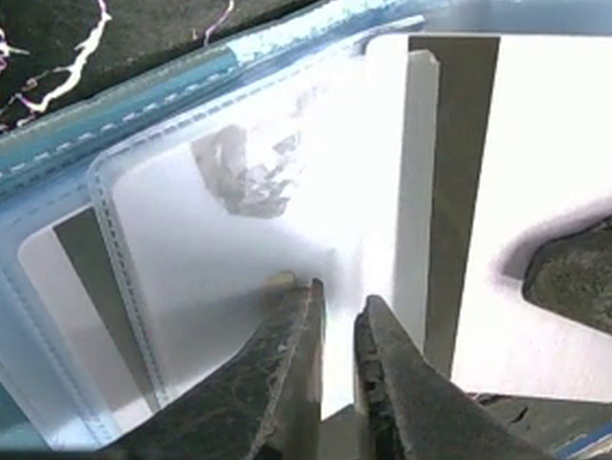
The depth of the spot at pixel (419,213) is 14 cm.
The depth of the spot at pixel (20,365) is 12 cm.
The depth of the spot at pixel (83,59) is 11 cm.
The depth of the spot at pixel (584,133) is 13 cm.
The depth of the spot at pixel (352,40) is 12 cm.
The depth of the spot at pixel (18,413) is 13 cm.
